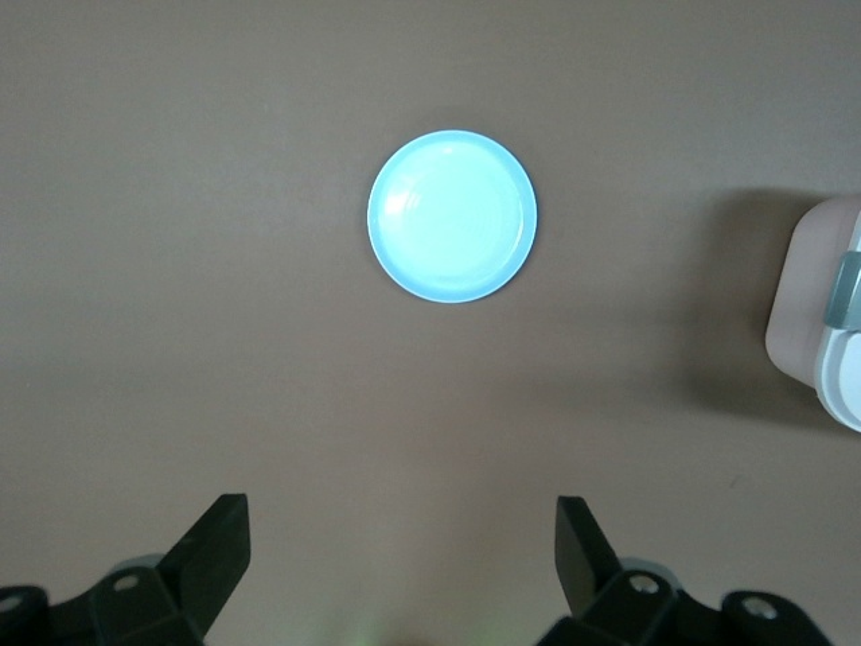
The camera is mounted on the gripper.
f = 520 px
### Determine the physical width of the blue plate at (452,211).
183 mm

